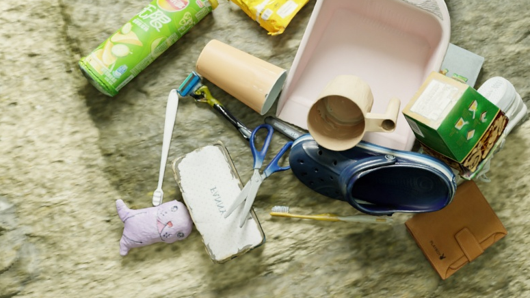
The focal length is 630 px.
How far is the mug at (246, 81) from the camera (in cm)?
96.0
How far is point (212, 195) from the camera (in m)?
0.90
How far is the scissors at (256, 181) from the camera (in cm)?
93.0
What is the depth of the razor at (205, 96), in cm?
96.9
